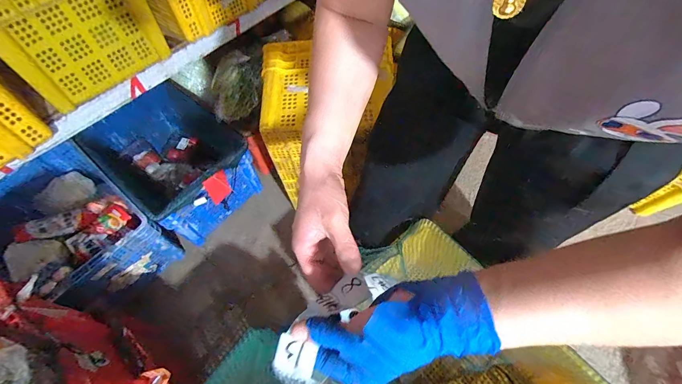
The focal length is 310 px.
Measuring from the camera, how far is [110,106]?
965mm

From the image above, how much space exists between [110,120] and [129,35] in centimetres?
44.1

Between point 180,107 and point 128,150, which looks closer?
point 128,150

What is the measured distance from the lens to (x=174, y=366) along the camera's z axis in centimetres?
95.4

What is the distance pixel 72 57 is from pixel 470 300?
111.8 centimetres

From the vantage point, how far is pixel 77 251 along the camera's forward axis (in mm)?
937

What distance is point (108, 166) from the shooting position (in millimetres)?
1262

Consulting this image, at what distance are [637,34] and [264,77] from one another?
88.0 centimetres

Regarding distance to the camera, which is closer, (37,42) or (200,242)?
(37,42)

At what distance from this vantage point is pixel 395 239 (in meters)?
0.875

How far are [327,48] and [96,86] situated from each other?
902 mm

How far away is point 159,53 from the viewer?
100.3 centimetres

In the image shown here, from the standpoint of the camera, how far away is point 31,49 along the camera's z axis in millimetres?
752

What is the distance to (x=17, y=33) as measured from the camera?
2.363 feet

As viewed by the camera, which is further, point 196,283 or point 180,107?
point 180,107

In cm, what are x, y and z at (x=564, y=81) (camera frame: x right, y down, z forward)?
(13.8, -6.8, 19.1)

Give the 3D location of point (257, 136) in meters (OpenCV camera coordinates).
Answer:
(-0.310, -0.207, 1.151)

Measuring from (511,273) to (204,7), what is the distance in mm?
1192

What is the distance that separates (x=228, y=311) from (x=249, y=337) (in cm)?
37.4

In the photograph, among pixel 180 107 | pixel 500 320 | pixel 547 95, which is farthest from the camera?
pixel 180 107

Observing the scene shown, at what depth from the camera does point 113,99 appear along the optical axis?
96.5 centimetres

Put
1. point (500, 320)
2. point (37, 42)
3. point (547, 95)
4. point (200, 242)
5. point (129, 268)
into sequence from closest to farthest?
1. point (547, 95)
2. point (500, 320)
3. point (37, 42)
4. point (129, 268)
5. point (200, 242)

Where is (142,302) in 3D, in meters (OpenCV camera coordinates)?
(-0.681, 0.379, 1.063)
